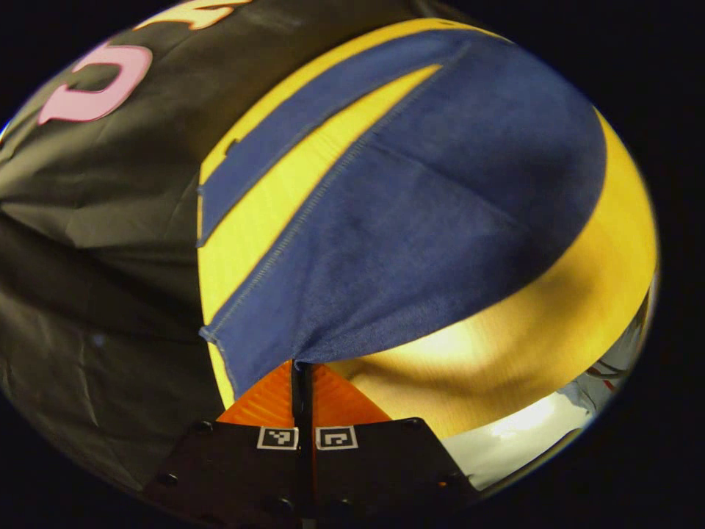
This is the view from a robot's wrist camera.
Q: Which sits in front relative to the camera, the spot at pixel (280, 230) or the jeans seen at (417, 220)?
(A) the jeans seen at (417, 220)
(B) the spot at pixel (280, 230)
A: A
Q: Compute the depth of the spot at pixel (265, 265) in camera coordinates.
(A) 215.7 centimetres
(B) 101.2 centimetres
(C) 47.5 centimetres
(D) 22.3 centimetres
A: D
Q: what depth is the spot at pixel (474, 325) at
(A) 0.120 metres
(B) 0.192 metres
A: A
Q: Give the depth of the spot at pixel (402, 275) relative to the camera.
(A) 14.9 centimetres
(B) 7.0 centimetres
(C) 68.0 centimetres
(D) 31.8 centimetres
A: A
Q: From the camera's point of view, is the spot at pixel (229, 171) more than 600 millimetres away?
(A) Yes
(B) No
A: B
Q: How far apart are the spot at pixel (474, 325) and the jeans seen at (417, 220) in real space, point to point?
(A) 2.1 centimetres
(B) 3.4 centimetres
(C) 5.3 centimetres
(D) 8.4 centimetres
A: D
